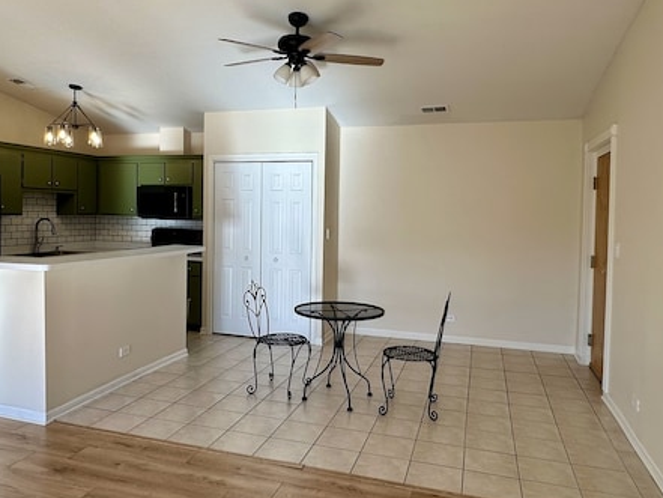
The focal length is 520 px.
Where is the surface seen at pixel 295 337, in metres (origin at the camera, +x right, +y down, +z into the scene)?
(-0.30, 0.71, 4.22)

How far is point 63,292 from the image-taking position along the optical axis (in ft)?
11.7

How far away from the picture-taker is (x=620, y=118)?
4074 millimetres

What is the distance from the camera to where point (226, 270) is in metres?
6.00

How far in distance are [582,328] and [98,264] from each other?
4723 mm

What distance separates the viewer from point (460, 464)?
320 centimetres

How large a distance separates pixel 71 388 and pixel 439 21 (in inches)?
151

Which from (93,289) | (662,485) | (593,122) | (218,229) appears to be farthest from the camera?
(218,229)

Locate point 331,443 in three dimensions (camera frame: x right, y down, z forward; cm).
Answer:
(-1, 124, 341)

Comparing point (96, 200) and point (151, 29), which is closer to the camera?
point (151, 29)

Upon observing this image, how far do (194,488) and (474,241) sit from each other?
419 centimetres

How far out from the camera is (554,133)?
225 inches

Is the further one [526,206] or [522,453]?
[526,206]

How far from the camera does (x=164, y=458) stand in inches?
122

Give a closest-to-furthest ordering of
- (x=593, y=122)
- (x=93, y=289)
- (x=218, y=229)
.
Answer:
(x=93, y=289), (x=593, y=122), (x=218, y=229)

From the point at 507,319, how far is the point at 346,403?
8.77 ft

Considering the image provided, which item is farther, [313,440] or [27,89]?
[27,89]

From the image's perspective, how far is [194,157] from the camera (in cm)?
629

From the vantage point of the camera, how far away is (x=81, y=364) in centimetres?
383

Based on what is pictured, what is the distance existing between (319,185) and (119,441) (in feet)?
10.6

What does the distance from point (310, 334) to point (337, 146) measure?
221 cm

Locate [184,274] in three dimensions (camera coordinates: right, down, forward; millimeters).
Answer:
(-1494, 254, 5173)

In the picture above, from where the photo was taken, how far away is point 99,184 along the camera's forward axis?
6729 mm
